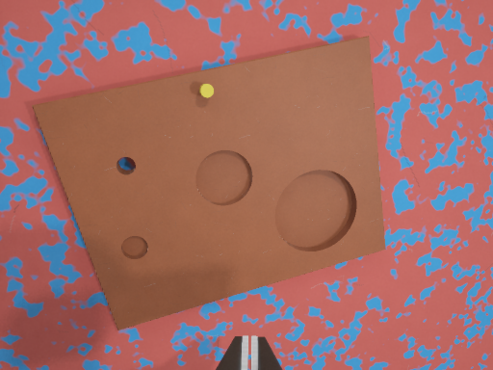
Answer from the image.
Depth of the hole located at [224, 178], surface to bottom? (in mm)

3mm

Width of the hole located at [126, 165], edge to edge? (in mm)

8mm

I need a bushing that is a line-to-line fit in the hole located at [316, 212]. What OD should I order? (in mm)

42mm

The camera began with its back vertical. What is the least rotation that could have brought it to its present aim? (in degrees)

70°

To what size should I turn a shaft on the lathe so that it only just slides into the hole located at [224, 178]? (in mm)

25mm

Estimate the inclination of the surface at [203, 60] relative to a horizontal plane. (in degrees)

0°

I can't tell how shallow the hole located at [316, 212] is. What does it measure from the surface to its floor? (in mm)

5mm

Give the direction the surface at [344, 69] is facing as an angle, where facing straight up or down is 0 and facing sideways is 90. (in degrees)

0°

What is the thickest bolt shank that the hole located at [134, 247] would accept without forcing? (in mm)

11mm

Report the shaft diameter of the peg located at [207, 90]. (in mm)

5mm

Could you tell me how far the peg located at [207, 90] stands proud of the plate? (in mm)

7mm

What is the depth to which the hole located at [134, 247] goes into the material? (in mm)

3mm

